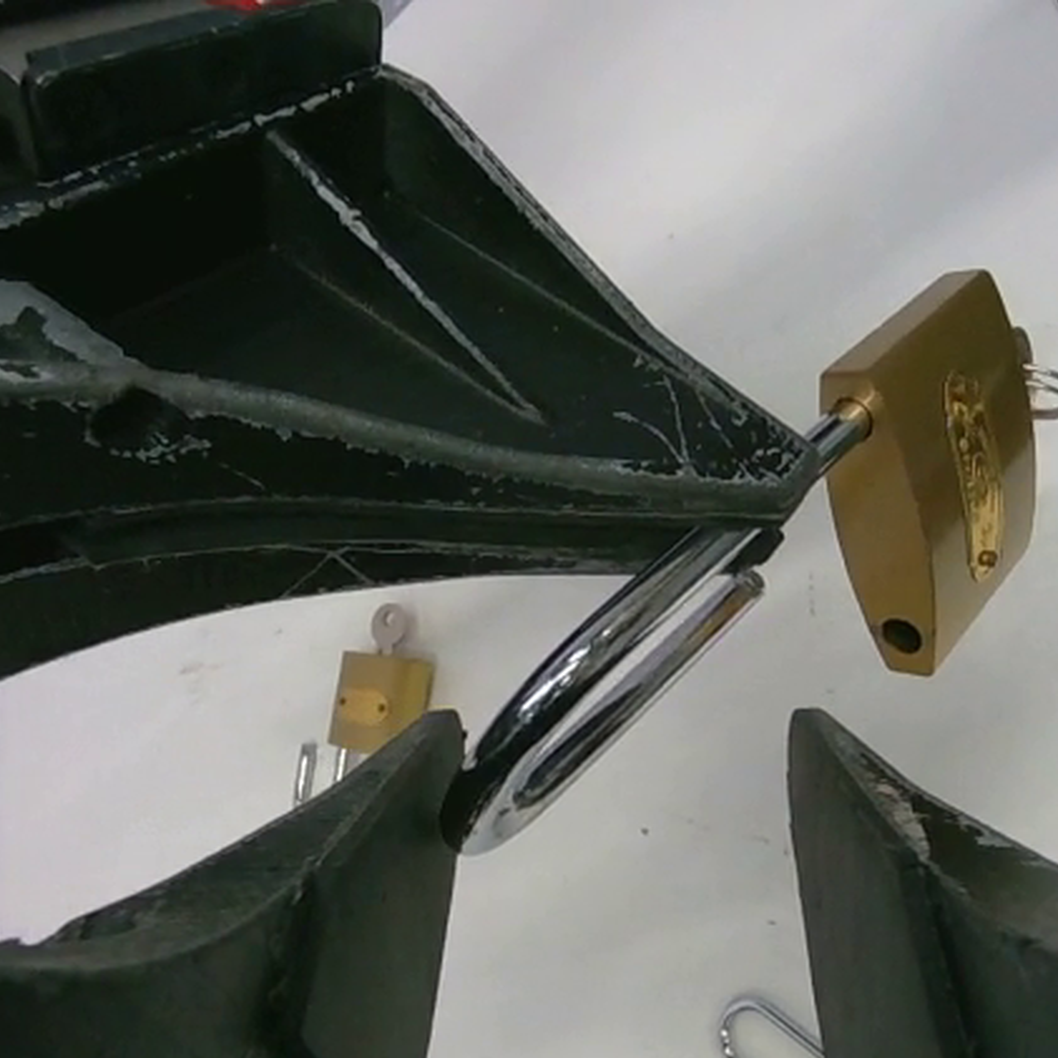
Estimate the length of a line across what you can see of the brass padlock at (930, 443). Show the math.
True span ≈ 5.9 cm
Opposite edges: (917, 298), (949, 654)
Span in the image = sqrt((949 - 917)^2 + (654 - 298)^2) = 357 px
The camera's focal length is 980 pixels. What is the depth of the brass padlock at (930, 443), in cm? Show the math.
Depth = focal length * true span / span in the image = 980 * 5.9 / 357 = 16.2 cm
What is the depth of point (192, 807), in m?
0.478
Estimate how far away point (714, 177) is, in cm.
34.9
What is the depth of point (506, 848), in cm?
35.0
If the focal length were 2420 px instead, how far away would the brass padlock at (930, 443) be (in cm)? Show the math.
Depth = focal length * true span / span in the image = 2420 * 5.9 / 357 = 40.0 cm
